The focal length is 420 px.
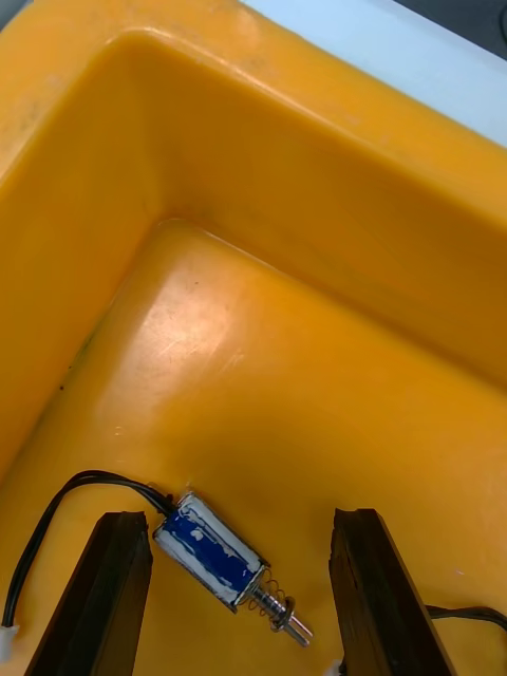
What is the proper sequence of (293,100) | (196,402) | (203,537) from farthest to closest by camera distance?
(196,402) → (203,537) → (293,100)

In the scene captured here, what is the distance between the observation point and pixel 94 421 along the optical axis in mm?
128

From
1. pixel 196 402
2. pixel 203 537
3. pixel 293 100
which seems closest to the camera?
pixel 293 100

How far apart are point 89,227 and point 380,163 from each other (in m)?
0.069

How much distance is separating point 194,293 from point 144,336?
0.022m

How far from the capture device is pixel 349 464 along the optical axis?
0.432 feet

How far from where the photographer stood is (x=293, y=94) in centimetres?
7.9

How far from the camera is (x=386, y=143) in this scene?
3.13 inches

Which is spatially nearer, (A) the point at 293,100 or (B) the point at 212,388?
(A) the point at 293,100

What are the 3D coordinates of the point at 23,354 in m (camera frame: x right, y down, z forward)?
(-0.055, 0.007, 0.102)

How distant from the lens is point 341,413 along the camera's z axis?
5.29 inches

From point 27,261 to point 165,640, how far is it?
11.1 centimetres

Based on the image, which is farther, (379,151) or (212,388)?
(212,388)

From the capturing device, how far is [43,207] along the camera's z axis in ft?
0.276

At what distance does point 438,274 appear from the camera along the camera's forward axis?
10.3 centimetres

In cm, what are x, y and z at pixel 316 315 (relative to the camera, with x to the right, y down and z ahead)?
(2.4, -0.4, 14.0)

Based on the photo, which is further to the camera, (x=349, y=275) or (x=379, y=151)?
(x=349, y=275)

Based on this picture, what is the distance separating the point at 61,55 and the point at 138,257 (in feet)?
0.222

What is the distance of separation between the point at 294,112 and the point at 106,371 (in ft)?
0.302

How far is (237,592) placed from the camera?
0.109m

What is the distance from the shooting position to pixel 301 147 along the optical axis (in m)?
0.086

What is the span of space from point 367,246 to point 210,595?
10.9 cm

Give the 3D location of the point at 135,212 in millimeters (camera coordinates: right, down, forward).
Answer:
(-32, -34, 123)
